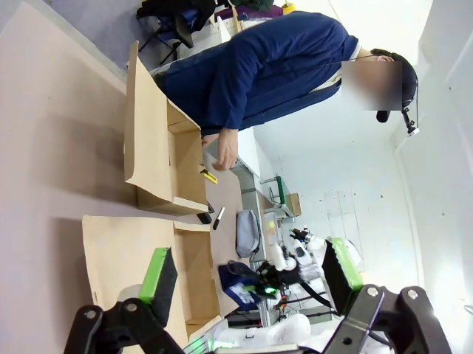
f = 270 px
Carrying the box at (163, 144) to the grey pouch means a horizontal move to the right in the frame.
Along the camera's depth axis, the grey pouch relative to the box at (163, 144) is farther.
